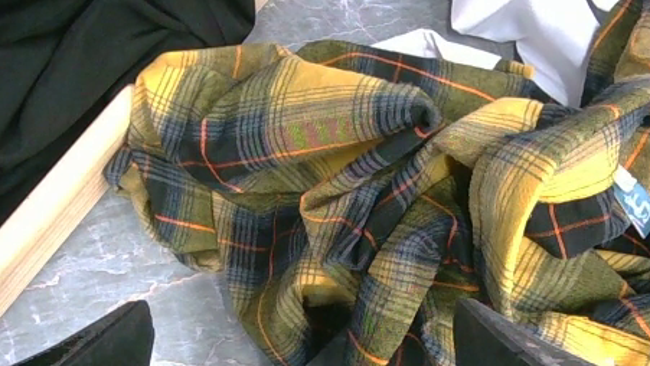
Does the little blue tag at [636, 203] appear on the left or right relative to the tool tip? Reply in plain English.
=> The lateral correction needed for the little blue tag at [636, 203] is to the right.
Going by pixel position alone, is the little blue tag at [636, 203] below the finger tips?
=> No.
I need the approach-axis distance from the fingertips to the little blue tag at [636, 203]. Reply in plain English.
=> Only counting the approach direction, the little blue tag at [636, 203] is forward of the fingertip plane by 10.0 cm.
